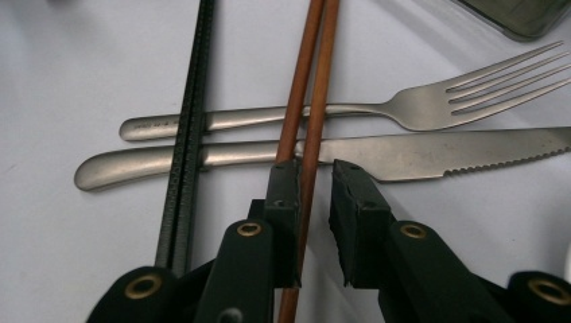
depth check: pixel (338, 207) beyond the black chopsticks at (191, 135)? Reply YES or NO. NO
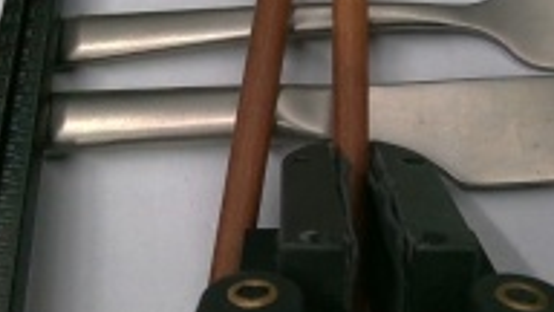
depth check: the fork at (486, 10) beyond pixel (223, 215)? Reply YES or NO. YES
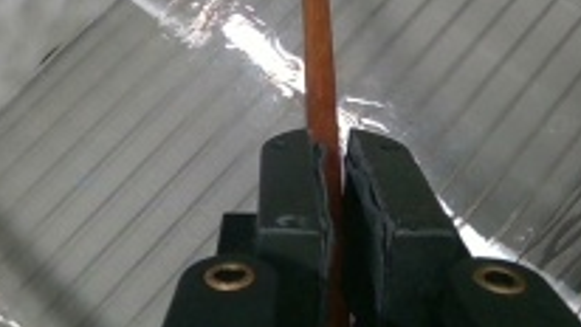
depth check: pixel (40, 85) beyond pixel (548, 319)? Reply YES or NO. YES
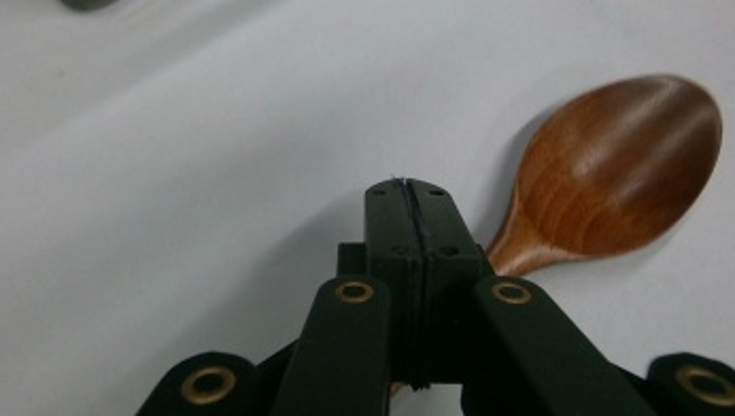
depth check: the wooden spoon at (608, 175) beyond pixel (674, 3)? Reply YES or NO. NO
